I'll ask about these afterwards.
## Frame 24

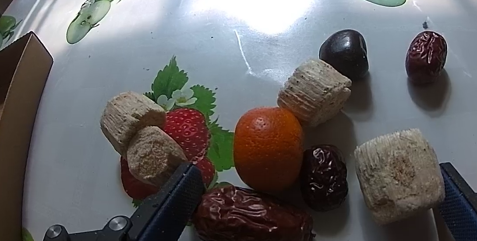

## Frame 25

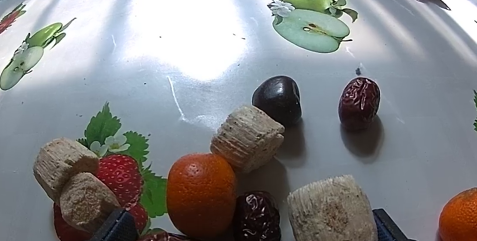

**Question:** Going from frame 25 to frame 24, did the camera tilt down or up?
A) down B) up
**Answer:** A

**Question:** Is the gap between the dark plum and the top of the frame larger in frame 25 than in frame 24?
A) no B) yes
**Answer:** B

